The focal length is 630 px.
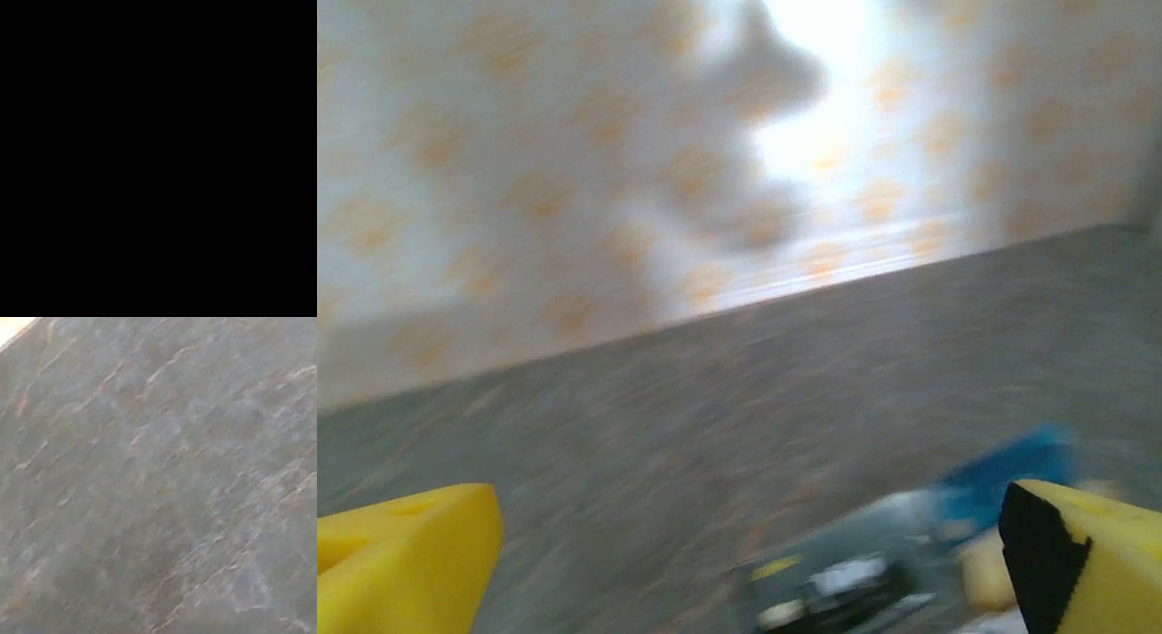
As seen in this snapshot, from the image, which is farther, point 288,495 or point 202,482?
point 202,482

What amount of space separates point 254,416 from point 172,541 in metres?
0.080

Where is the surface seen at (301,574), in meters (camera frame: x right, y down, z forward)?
(0.064, 0.044, 0.276)

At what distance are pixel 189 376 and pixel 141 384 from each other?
4.2 centimetres

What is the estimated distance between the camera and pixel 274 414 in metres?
0.328

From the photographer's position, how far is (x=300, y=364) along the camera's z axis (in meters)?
0.331

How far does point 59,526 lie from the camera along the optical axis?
412mm

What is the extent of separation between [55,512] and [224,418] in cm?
13.3

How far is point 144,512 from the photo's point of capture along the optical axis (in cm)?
36.4

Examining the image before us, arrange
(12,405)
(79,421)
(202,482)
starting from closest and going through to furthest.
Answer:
(202,482) < (79,421) < (12,405)

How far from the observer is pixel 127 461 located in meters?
0.394

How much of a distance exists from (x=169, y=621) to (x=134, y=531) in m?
0.064

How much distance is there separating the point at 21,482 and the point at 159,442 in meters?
0.127

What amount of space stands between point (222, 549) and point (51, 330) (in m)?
0.291

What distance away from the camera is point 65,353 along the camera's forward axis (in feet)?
1.645

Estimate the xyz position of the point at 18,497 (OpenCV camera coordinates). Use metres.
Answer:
(-0.094, 0.015, 0.458)

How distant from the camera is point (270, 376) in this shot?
0.342 metres

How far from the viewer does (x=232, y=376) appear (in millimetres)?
362

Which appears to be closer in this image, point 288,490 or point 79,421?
point 288,490

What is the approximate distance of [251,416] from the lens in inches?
13.33

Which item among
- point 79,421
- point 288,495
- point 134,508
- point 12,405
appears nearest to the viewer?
point 288,495

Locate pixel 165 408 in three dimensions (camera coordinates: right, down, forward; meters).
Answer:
(0.005, -0.041, 0.391)
